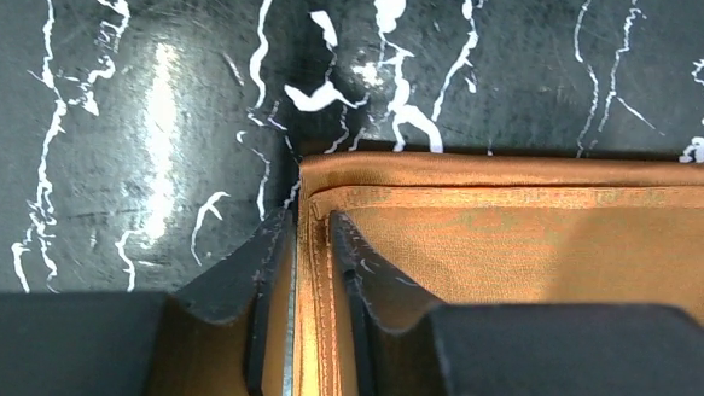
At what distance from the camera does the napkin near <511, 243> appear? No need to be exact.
16 cm
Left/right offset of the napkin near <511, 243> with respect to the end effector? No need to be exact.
7 cm to the right
